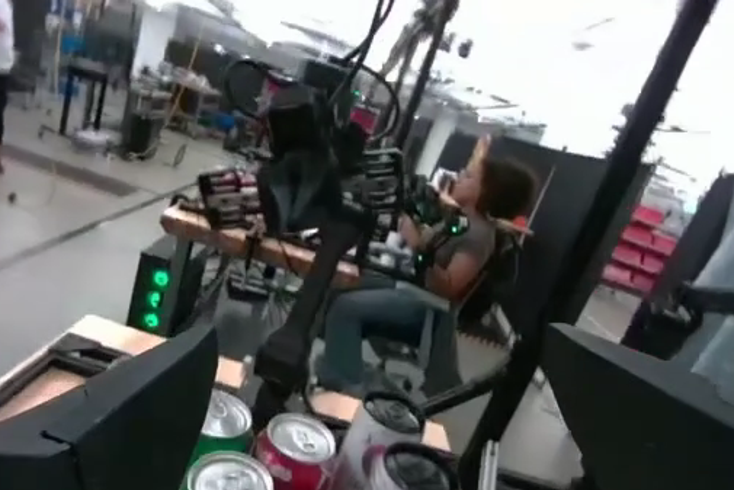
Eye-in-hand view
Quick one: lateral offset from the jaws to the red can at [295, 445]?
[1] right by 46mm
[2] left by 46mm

2

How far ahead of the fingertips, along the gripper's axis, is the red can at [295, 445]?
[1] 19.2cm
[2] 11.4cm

1

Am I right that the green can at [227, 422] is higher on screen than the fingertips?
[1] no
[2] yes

1

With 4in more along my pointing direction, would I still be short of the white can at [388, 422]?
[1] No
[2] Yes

2

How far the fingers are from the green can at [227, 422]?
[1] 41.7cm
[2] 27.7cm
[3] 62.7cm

2

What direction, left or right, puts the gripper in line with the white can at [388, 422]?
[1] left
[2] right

2

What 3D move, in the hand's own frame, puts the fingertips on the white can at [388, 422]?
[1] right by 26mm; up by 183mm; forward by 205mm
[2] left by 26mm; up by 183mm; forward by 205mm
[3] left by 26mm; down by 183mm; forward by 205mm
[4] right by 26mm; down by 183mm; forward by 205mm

4

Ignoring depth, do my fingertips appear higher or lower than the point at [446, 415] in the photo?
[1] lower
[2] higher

2

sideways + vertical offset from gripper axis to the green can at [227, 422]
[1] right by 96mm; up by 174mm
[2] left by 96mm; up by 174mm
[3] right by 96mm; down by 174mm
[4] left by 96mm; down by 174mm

4

